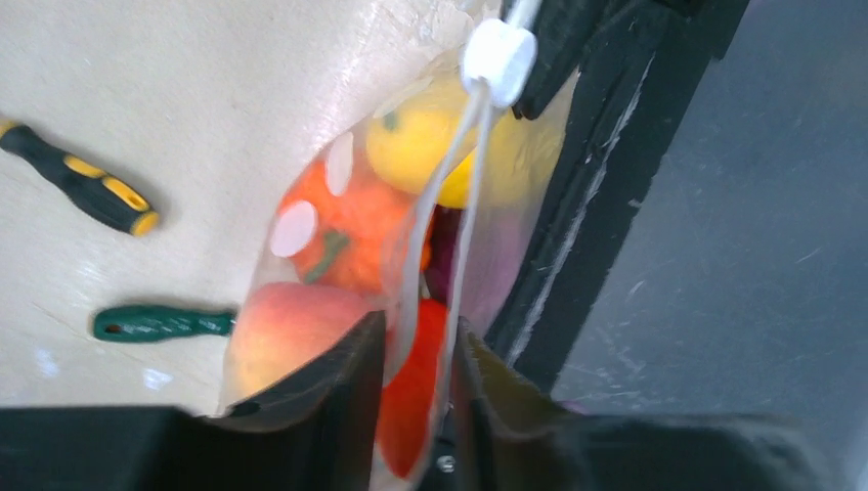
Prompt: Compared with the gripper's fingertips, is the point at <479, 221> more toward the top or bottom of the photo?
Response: top

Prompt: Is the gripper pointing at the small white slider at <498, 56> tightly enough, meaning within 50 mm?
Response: no

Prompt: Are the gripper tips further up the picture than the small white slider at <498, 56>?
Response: no

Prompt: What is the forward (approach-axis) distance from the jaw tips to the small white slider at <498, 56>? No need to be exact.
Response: 13 mm

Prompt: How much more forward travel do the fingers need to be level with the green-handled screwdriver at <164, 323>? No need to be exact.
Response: 81 mm

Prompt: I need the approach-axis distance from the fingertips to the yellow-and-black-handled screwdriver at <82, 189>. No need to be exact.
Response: 131 mm

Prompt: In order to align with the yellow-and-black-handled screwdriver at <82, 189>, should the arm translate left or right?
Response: left

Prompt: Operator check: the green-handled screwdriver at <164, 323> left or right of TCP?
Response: left

